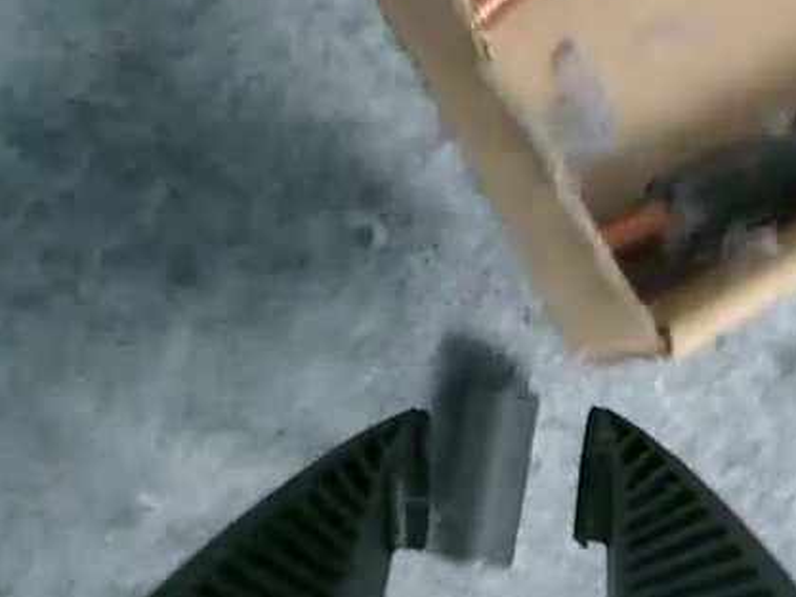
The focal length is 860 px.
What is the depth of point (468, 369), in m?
0.18
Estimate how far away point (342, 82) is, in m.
0.19
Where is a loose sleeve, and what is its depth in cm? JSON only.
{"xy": [483, 485], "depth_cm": 16.9}
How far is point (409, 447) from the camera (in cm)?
11.9
